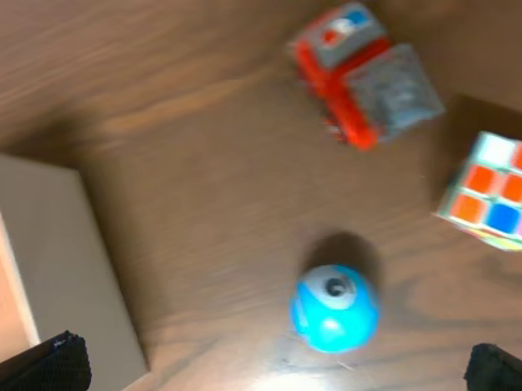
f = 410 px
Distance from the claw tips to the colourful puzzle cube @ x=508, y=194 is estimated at 202 mm.
